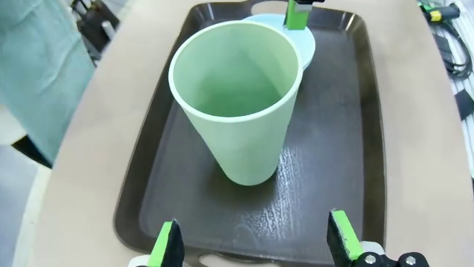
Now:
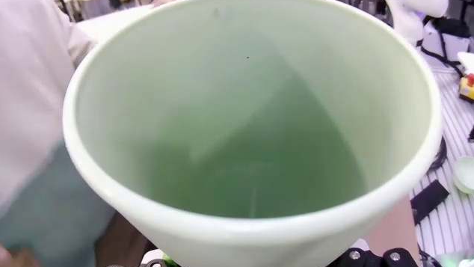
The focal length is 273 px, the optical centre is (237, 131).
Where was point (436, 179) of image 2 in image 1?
[464, 89]
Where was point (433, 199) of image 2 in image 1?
[462, 108]
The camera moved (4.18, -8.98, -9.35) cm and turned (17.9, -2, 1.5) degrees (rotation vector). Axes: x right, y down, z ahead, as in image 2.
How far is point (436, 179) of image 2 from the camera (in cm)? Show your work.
Match in image 1: (464, 89)
Lens distortion: too large to triangulate
Estimated depth ~ 56.5 cm
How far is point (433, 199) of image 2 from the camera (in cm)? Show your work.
Match in image 1: (462, 108)
Lens distortion: too large to triangulate
Estimated depth ~ 53.2 cm
